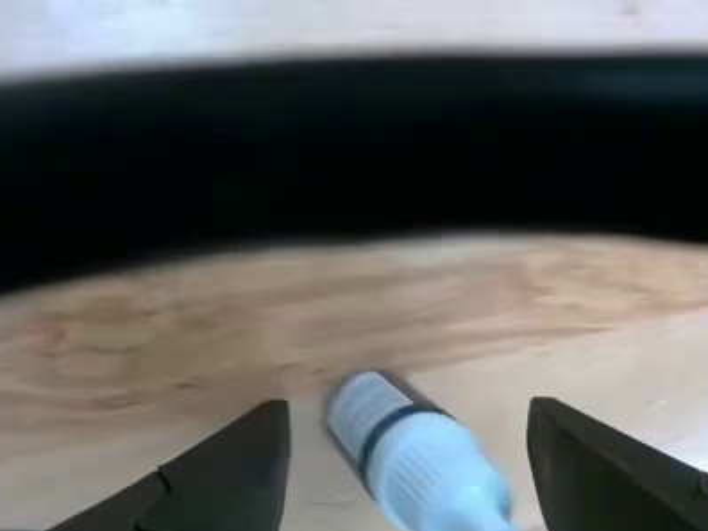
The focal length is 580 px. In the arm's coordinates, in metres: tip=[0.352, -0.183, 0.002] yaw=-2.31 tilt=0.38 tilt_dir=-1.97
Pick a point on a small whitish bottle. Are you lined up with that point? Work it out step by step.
Small whitish bottle: pixel (440, 492)
Going straight down, the gripper lands at: (413, 428)
Gap right in the picture ≈ -0.011 m, after correcting for the viewing angle (in raw pixels, the point is right of the landing spot)
Gap up in the picture ≈ 0.003 m
Picture right, in the arm's axes = (cos(yaw), sin(yaw)) = (cos(-2.31), sin(-2.31)) = (-0.674, -0.739)
Picture up, in the arm's axes = (-sin(yaw), cos(yaw)) = (0.739, -0.674)
Move = gap right × picture right + gap up × picture up = -0.011 × (-0.674, -0.739) + 0.003 × (0.739, -0.674) = (0.010, 0.006) m
Target = tip + move = (0.352, -0.183) + (0.010, 0.006) = (0.362, -0.177) m
Distance to move = √(0.010² + 0.006²) = 0.012 m
Lined up (within 0.02 m)? 0.012 < 0.02, so yes
